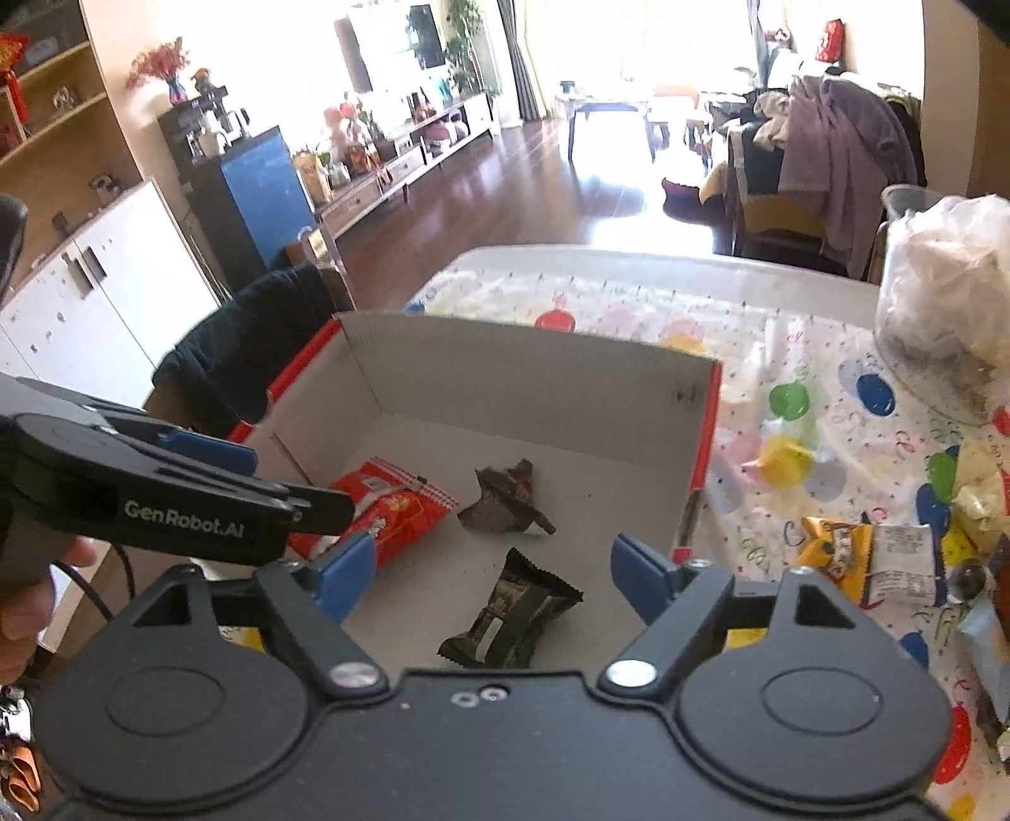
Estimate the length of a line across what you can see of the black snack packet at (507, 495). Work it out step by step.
Physical size ≈ 4.2 cm
Endpoints: (506, 532), (509, 468)
Size in the image = √((509 − 506)² + (532 − 468)²) = 64 px
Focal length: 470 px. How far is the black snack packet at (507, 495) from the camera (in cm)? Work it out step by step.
Depth = focal length × physical size ÷ size in the image = 470 × 4.2 ÷ 64 = 30.8 cm
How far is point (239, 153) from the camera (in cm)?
157.4
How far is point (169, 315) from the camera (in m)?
1.529
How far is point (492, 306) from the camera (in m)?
0.500
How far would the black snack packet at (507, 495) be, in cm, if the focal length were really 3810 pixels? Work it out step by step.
Depth = focal length × physical size ÷ size in the image = 3810 × 4.2 ÷ 64 = 250.0 cm
